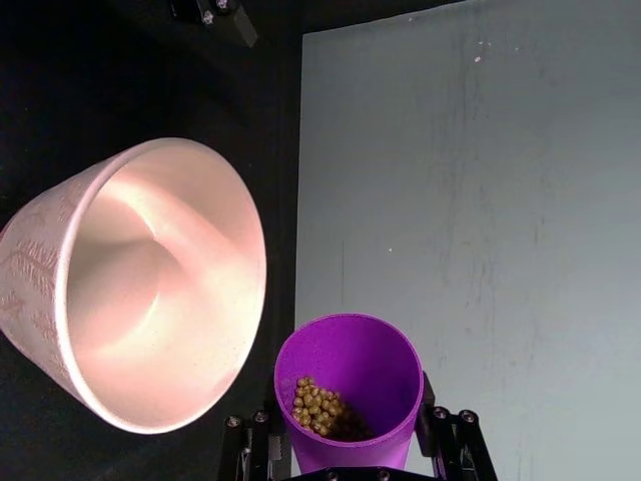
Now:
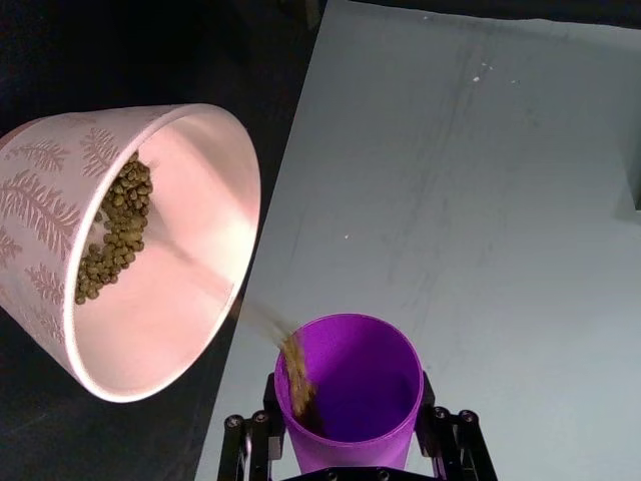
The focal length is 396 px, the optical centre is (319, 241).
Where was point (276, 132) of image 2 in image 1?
[284, 163]
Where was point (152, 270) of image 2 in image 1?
[178, 311]
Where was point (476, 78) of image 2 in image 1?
[477, 59]
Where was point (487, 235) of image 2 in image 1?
[536, 210]
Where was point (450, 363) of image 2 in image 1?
[535, 354]
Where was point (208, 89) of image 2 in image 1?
[201, 137]
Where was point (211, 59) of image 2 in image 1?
[197, 110]
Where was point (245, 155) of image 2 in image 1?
[230, 180]
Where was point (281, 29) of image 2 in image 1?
[261, 67]
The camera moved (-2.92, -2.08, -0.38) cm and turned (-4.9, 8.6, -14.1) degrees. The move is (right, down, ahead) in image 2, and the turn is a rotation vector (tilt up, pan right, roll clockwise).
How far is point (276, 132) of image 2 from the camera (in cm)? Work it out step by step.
Same point in image 1: (284, 163)
Lens distortion: small
With the camera's turn undone = (284, 163) rotated by (4.9, -8.6, 14.1) degrees = (247, 111)
Parallax in x = 247 - 276 = -29 px
Pixels from centre = 247 - 319 = -72 px
Depth = (focal length × move right - pixels from centre × move ahead) / parallax = (396 × (-2.92) - (-72) × (-0.38)) / (-29) = (-1156.32 - 27.36) / (-29) = -1183.68 / (-29) = 40.8 cm
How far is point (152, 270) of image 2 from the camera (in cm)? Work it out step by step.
Same point in image 1: (178, 311)
Lens distortion: small
With the camera's turn undone = (178, 311) rotated by (4.9, -8.6, 14.1) degrees = (99, 234)
Parallax in x = 99 - 152 = -53 px
Pixels from centre = 99 - 319 = -220 px
Depth = (focal length × move right - pixels from centre × move ahead) / parallax = (396 × (-2.92) - (-220) × (-0.38)) / (-53) = (-1156.32 - 83.6) / (-53) = -1239.92 / (-53) = 23.4 cm
